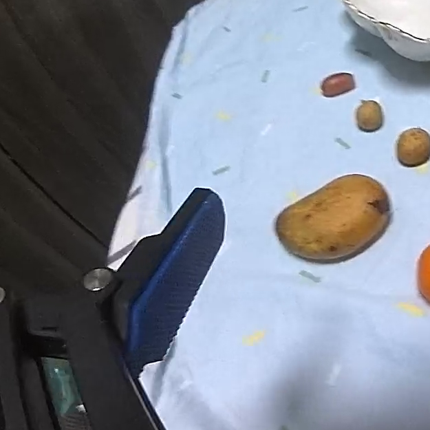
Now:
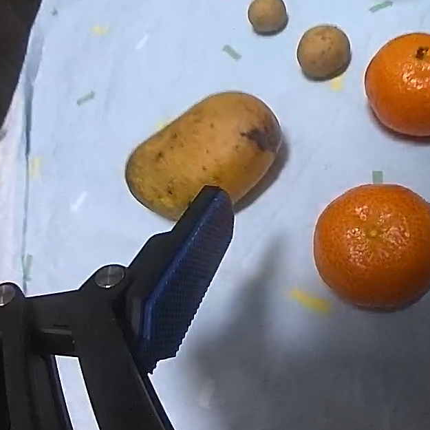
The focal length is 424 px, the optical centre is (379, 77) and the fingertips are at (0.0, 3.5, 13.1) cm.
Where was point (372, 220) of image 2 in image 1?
out of view
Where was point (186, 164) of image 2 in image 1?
[330, 222]
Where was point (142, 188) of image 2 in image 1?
[293, 237]
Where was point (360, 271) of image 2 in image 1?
out of view
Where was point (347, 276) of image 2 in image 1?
out of view
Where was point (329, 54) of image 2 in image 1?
[420, 149]
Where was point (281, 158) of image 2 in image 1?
[389, 218]
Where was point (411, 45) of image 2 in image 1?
out of view
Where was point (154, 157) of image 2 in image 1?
[303, 217]
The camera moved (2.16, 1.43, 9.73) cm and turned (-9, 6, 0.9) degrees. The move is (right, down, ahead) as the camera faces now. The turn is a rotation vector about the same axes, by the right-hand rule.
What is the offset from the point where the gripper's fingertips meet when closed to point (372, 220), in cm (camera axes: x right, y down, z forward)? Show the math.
Match in image 1: out of view, so can't triangulate
Estimated depth ~ 13.0 cm
Right of the camera ~ -0.2 cm
Down from the camera ~ 4.6 cm
Offset = (right, down, depth) - fingertips = (-0.2, 4.6, 13.0) - (0.0, 3.5, 13.1) = (-0.2, 1.1, -0.1) cm
Between the fingers? maybe
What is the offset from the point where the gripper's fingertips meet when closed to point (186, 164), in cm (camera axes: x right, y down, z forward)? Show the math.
Match in image 1: (330, 222)
Lens distortion: too large to triangulate
Estimated depth ~ 15.2 cm
Right of the camera ~ -7.6 cm
Down from the camera ~ 3.4 cm
Offset = (right, down, depth) - fingertips = (-7.6, 3.4, 15.2) - (0.0, 3.5, 13.1) = (-7.6, -0.1, 2.1) cm
Between the fingers? no
